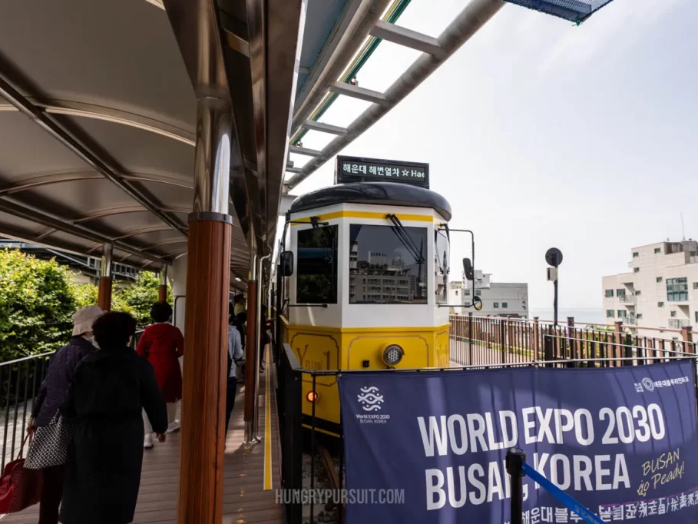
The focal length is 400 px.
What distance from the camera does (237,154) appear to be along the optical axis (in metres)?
2.80

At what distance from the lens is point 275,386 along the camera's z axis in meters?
7.97

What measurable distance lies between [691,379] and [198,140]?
4274mm

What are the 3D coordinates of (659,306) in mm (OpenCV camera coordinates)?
(43818, 6339, 57826)

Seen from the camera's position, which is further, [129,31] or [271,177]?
[271,177]

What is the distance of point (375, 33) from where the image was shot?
25.9 ft

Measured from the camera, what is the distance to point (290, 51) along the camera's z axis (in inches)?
61.3

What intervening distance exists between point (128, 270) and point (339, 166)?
1702 centimetres

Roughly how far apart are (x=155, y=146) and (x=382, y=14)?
5763mm

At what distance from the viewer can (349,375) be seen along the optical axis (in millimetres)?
2602

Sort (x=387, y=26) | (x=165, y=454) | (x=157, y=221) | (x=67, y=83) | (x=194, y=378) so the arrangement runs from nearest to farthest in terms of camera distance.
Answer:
(x=194, y=378) < (x=67, y=83) < (x=165, y=454) < (x=157, y=221) < (x=387, y=26)

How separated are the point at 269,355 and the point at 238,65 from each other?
10.4 meters

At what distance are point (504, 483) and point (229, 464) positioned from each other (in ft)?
9.63

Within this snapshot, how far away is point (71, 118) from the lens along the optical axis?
2717 mm

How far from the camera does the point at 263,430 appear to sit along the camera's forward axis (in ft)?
18.5

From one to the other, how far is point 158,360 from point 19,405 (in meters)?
7.21

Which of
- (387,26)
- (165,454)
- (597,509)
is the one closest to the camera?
(597,509)

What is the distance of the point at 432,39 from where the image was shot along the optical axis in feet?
27.3

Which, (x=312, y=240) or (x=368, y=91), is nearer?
(x=312, y=240)

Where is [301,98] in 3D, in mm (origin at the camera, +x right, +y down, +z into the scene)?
(-1193, -4059, 9991)

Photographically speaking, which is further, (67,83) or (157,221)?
(157,221)

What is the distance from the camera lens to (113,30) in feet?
6.33

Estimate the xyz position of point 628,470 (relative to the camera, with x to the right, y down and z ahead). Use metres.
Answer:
(2.00, 1.50, 2.94)
